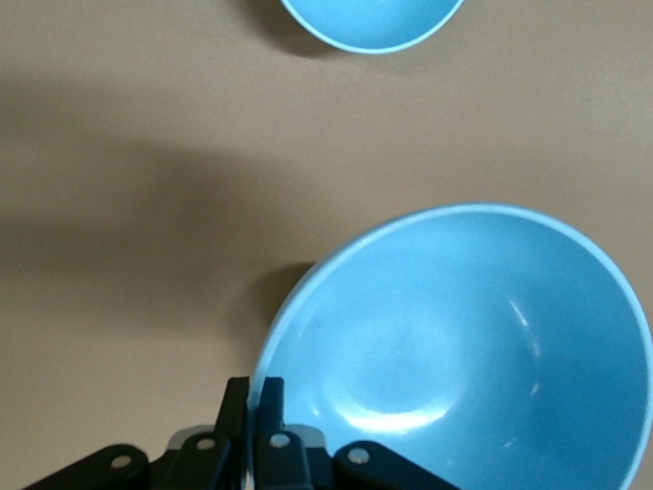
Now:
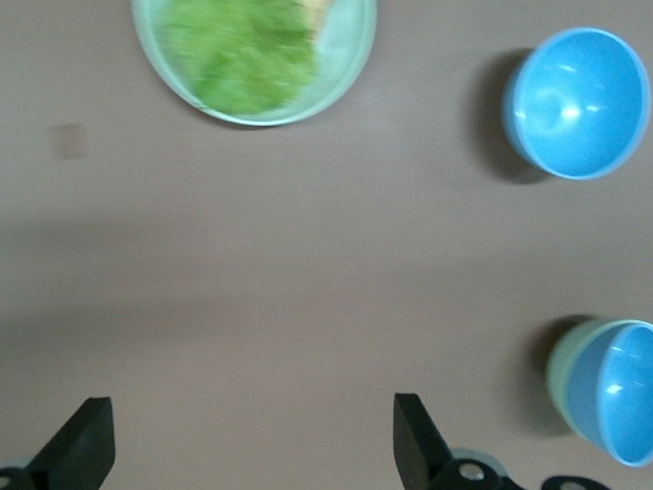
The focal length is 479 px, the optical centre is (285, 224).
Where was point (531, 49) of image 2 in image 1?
out of view
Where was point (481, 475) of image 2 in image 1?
on the gripper
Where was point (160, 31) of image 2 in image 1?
out of view
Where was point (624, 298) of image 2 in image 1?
hidden
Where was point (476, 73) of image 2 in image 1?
out of view
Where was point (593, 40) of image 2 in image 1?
out of view
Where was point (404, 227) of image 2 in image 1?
[76, 70]
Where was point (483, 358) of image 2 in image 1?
[187, 296]
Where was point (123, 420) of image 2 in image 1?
out of view
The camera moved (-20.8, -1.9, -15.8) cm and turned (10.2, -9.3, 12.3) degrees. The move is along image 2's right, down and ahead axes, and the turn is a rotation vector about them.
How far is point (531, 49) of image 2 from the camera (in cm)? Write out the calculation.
In image 1: out of view, so can't triangulate
Estimated depth ≈ 47.5 cm
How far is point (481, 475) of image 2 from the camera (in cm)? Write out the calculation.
In image 1: it moves with the camera, so can't triangulate
Estimated depth ≈ 10.1 cm
